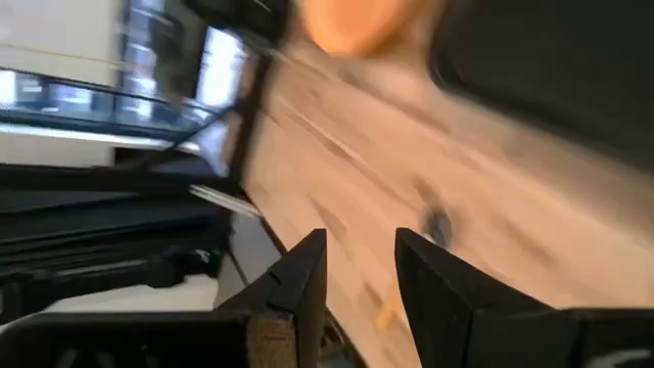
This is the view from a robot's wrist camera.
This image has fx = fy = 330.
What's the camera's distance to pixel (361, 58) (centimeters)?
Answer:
48.2 centimeters, roughly.
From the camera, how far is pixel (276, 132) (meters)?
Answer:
Pixel (276, 132) sits about 0.671 meters away.
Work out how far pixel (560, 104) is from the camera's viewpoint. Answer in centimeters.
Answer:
It's about 28.3 centimeters away.
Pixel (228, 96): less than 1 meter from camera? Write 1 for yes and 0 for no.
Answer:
1
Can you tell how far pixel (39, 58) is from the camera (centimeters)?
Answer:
Its depth is about 257.4 centimeters.
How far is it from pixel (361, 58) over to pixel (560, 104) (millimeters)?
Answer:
Somewhere around 277 millimeters.
